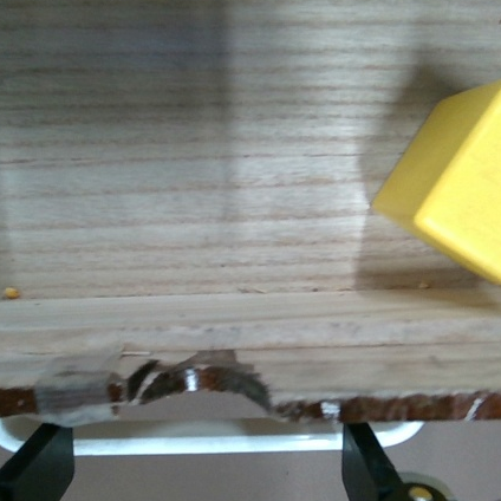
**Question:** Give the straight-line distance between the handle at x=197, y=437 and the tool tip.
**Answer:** About 0.5 cm.

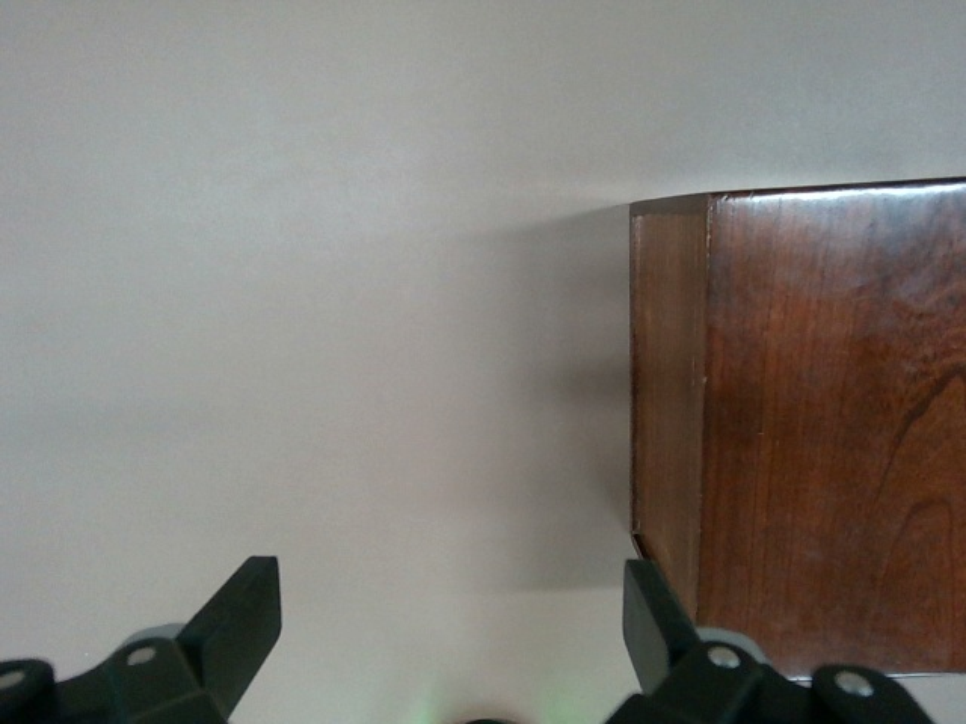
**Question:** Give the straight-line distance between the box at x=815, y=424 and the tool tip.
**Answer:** About 30.3 cm.

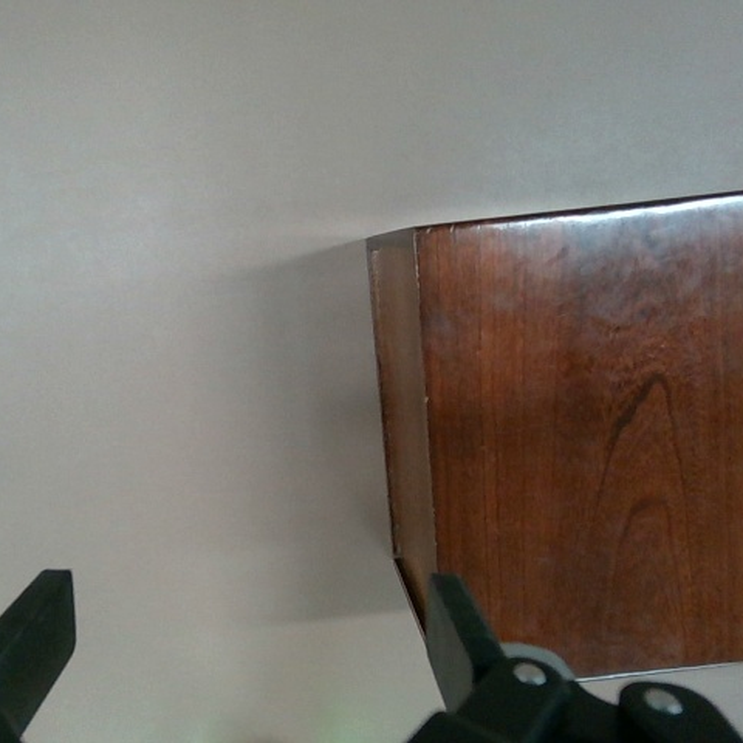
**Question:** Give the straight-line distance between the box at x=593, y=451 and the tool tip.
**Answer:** About 33.1 cm.

